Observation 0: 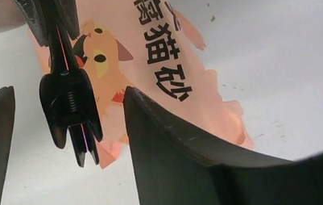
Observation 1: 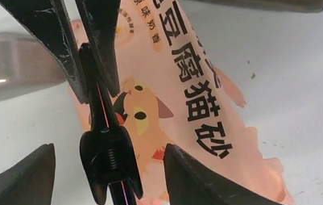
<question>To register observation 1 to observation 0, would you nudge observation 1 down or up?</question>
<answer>up</answer>
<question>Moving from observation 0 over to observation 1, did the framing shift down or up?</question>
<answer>up</answer>
